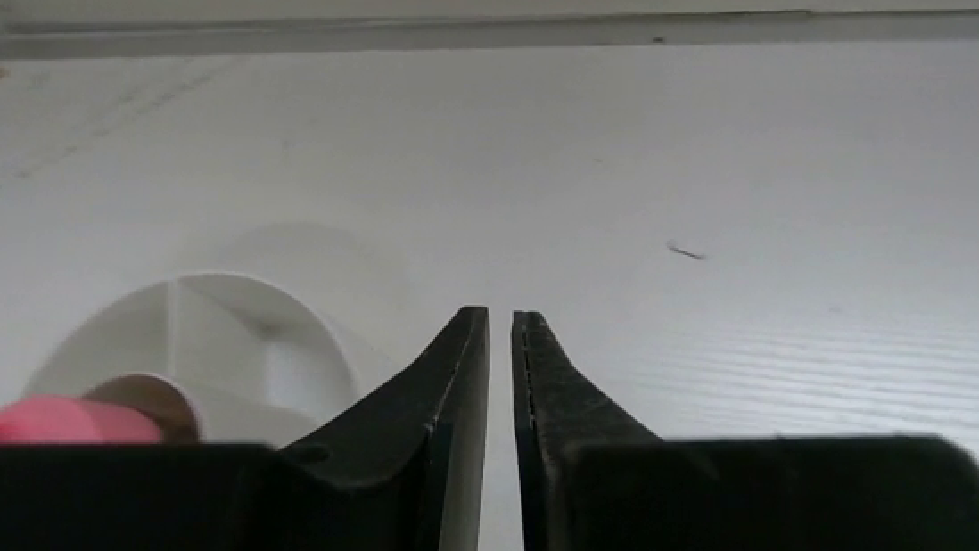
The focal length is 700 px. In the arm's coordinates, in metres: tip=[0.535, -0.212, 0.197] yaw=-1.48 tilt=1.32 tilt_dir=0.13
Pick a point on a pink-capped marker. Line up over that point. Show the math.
Pink-capped marker: at (40, 419)
Spot straight below the gripper: (573, 445)
Error right in the picture ≈ -0.132 m
Error up in the picture ≈ -0.012 m (as if seen from straight overhead; perspective puts the point's pixel above the landing spot)
Picture right, in the arm's axes = (cos(yaw), sin(yaw)) = (cos(-1.48), sin(-1.48)) = (0.091, -0.996)
Picture up, in the arm's axes = (-sin(yaw), cos(yaw)) = (0.996, 0.091)
Move = error right × picture right + error up × picture up = -0.132 × (0.091, -0.996) + (-0.012) × (0.996, 0.091) = (-0.024, 0.130) m
Goal = tip + move = (0.535, -0.212) + (-0.024, 0.130) = (0.511, -0.082) m
Length of the move = √((-0.024)² + 0.130²) = 0.132 m
Lined up already (within 0.02 m)? 0.132 ≥ 0.02, so no
